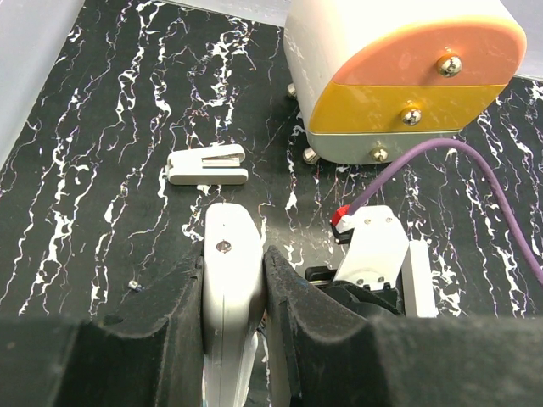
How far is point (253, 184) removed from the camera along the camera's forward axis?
51.4 cm

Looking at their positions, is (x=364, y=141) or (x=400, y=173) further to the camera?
(x=400, y=173)

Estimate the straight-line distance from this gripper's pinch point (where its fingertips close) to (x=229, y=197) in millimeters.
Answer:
352

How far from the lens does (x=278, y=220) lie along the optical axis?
0.498 m

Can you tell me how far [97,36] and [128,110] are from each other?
16.1 cm

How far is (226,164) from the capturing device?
0.491 m

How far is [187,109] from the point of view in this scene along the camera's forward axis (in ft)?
1.796

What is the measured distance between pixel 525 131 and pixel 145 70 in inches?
26.02

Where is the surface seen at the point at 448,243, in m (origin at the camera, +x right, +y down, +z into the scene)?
(0.250, 0.057, 0.538)

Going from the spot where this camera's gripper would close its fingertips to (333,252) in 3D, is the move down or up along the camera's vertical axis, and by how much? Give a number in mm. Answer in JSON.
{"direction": "down", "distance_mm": 45}

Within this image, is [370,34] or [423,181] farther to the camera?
[423,181]

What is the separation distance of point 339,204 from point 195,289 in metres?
0.445

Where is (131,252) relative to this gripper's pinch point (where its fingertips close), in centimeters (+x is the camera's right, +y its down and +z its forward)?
(-15.6, 4.0, 28.7)

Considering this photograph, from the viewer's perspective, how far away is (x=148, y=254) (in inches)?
17.26

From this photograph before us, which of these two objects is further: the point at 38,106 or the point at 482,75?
the point at 38,106

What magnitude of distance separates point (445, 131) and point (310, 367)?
0.512m

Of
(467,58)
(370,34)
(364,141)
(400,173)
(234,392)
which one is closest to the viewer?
(234,392)

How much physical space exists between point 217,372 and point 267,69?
0.568 m

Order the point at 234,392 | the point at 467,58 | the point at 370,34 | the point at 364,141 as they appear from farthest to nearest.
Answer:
1. the point at 364,141
2. the point at 467,58
3. the point at 370,34
4. the point at 234,392

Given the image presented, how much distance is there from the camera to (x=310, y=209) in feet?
1.689

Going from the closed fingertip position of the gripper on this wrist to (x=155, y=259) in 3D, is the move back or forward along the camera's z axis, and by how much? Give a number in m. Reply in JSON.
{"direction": "forward", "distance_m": 0.290}

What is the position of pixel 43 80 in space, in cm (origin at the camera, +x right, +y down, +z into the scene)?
(-33.9, -18.4, 51.8)

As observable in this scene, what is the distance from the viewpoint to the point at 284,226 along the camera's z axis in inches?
19.51

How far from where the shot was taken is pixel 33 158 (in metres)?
0.461

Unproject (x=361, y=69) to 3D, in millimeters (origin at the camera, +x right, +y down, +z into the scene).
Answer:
(88, -133, 373)

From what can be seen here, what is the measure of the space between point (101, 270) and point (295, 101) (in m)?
0.387

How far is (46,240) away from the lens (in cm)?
41.9
